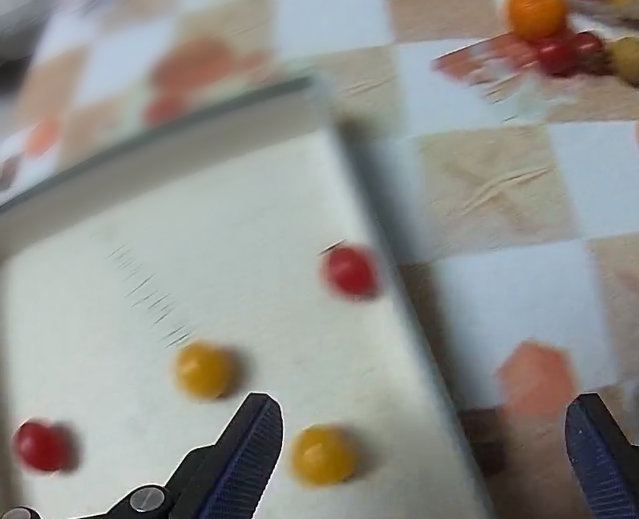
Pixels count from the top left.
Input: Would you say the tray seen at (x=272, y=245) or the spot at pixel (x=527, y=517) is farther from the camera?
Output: tray seen at (x=272, y=245)
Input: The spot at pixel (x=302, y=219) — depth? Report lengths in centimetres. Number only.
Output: 21.0
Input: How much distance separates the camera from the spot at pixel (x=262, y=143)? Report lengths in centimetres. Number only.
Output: 22.6
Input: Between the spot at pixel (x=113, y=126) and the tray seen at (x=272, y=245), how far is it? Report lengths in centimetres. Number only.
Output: 12.9
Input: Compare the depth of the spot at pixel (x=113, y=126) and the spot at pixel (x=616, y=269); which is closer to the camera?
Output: spot at pixel (x=616, y=269)
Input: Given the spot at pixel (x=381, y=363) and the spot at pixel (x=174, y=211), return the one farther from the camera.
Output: spot at pixel (x=174, y=211)
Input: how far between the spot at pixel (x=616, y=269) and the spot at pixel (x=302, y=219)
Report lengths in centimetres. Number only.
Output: 13.8
